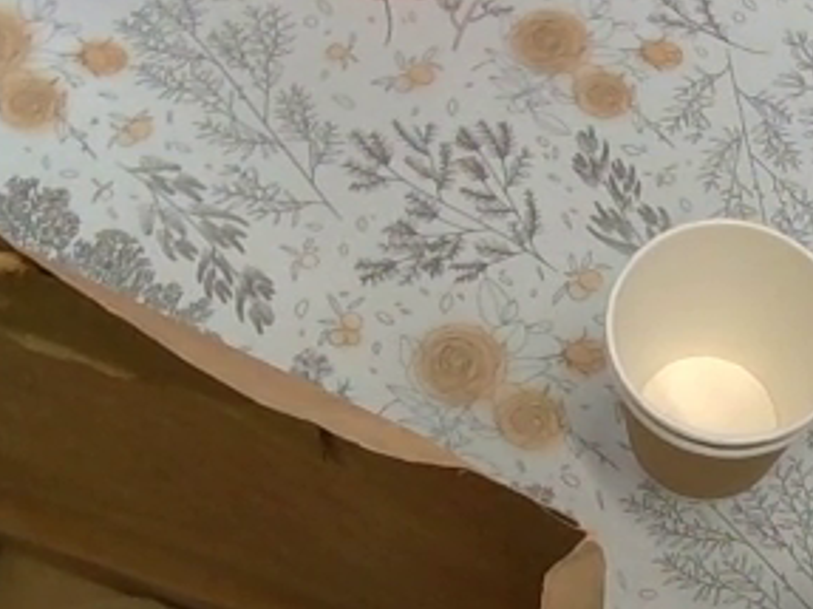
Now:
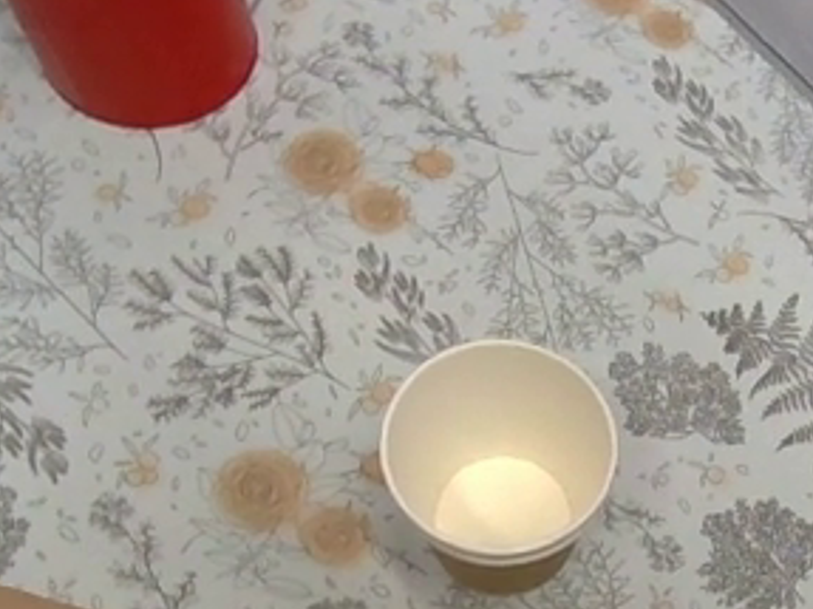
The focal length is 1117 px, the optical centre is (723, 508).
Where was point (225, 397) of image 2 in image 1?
[432, 267]
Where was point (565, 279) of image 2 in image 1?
[786, 184]
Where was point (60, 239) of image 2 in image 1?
[287, 93]
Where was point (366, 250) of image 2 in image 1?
[586, 134]
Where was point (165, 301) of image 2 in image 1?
[383, 165]
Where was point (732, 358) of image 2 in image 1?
out of view
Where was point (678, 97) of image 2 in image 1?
out of view
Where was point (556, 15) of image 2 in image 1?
out of view
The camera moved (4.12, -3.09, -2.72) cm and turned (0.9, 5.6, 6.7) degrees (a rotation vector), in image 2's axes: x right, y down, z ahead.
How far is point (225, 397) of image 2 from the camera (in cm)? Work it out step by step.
Same point in image 1: (432, 267)
Lens distortion: small
Without the rotation = (432, 267) rotated by (-0.9, -5.6, -6.7) degrees = (287, 321)
Parallax in y = 321 - 397 = -76 px
Pixels from centre = 321 - 508 = -187 px
Depth = (focal length * move down - pixels from centre * move ahead) / parallax = (1117 * (-3.09) - (-187) * (-2.72)) / (-76) = (-3451.53 - 508.64) / (-76) = -3960.17 / (-76) = 52.1 cm
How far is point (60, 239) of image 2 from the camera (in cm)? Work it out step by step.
Same point in image 1: (287, 93)
Lens distortion: too large to triangulate
Estimated depth ~ 53.3 cm
